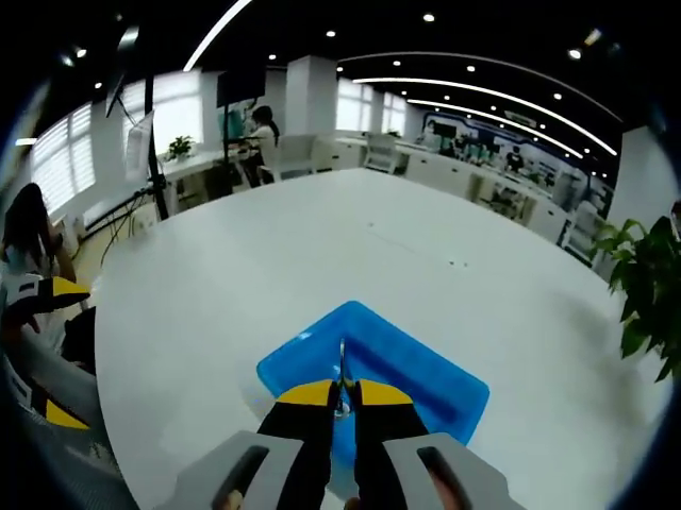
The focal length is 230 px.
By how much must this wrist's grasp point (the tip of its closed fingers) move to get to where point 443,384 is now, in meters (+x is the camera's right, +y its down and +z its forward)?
(0.090, 0.044, 0.052)

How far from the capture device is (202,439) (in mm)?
135

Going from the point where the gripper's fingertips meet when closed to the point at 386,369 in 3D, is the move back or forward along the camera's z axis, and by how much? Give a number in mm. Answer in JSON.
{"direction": "forward", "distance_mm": 90}

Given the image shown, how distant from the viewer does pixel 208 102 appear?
2578 mm

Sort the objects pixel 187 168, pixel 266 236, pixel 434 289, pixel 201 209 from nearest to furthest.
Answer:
pixel 434 289 < pixel 266 236 < pixel 201 209 < pixel 187 168

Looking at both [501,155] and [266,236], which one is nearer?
[266,236]

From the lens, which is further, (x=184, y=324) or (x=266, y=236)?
(x=266, y=236)

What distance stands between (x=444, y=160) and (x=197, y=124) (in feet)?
12.969

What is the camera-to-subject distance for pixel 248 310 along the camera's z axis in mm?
276

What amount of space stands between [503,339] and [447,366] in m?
0.161

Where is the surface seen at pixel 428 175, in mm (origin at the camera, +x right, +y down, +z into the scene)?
(983, -1112, 2310)

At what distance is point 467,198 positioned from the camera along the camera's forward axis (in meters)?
2.235

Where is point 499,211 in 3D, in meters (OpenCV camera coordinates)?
(2.865, -1.099, 3.308)

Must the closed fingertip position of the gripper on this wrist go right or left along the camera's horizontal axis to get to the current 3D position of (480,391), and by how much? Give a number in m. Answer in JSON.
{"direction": "right", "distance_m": 0.115}

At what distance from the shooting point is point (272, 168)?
190.5 centimetres

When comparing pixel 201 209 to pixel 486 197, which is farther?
pixel 486 197

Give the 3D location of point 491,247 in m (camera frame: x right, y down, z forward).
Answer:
(0.372, -0.063, 0.479)

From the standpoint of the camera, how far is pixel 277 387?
5.97 inches

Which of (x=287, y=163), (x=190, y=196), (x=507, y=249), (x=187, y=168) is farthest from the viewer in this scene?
(x=190, y=196)

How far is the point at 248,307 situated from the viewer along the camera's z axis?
280 mm

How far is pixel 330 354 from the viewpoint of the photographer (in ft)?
0.751

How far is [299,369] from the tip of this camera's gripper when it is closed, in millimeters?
97

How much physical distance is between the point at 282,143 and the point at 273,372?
6.859ft

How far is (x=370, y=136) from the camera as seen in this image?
257.9 centimetres

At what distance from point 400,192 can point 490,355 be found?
0.654 metres

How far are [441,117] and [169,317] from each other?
21.685ft

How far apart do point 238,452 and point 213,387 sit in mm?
188
